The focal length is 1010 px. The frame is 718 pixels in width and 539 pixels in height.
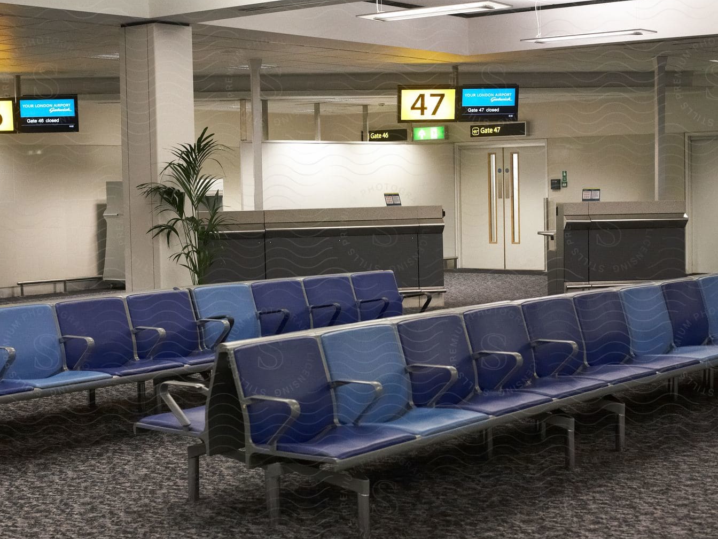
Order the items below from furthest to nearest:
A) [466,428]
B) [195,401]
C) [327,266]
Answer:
[327,266], [195,401], [466,428]

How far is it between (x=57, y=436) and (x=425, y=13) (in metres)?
5.56

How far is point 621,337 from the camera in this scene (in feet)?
20.0

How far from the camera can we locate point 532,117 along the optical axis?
55.6 feet

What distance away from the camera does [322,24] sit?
10899 mm

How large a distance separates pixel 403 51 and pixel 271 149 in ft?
8.66

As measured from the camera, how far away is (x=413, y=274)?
11864mm

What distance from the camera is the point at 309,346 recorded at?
438cm

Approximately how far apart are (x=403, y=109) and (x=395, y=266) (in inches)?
107

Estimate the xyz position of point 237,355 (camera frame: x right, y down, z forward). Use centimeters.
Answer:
(-50, 36, 416)

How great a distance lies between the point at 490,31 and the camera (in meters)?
12.5

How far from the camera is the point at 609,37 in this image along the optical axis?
11628mm

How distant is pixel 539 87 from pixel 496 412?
10.5 m

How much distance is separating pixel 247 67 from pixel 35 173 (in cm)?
365

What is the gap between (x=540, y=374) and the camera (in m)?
5.55

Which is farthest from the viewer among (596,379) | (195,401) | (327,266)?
(327,266)

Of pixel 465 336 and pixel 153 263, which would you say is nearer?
pixel 465 336

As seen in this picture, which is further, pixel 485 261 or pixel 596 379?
pixel 485 261

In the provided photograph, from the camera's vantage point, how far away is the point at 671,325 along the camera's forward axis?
256 inches

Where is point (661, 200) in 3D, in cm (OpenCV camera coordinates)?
(367, -84, 1238)

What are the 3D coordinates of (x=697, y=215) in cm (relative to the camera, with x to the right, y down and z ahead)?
(525, -83, 1580)

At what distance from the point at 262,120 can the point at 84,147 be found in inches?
120
